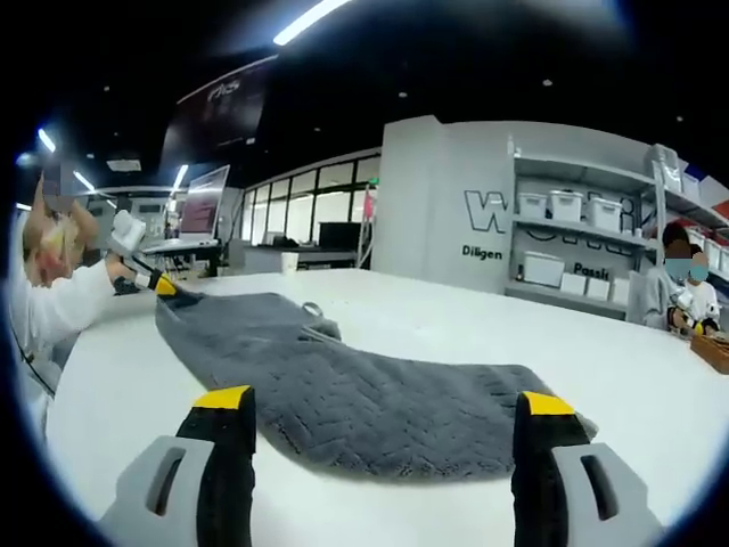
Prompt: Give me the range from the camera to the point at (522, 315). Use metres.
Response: Around 0.60 meters

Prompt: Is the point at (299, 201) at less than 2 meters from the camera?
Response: No

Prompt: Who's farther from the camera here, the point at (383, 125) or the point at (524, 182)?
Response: The point at (383, 125)

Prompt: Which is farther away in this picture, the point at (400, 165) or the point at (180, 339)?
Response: The point at (400, 165)

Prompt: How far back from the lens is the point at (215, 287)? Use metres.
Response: Around 0.60 meters

